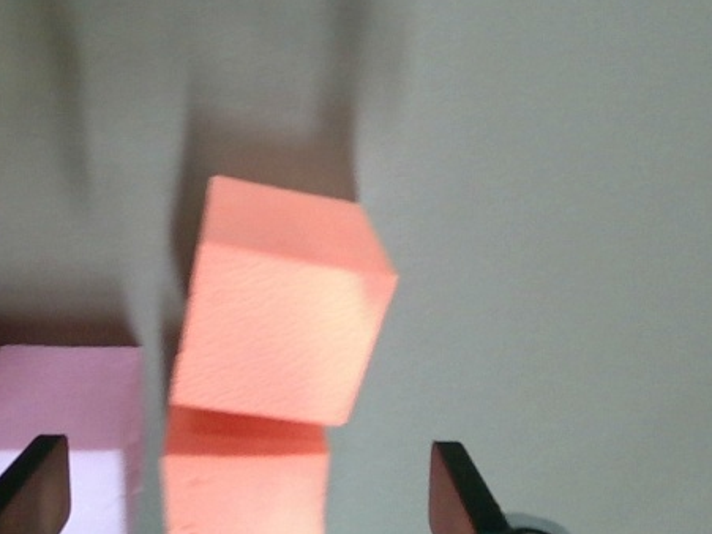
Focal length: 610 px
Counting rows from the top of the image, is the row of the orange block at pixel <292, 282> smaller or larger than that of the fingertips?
smaller

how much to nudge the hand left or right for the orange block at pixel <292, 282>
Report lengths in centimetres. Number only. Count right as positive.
1.1

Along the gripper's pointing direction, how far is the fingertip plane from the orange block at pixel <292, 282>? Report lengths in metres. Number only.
0.019

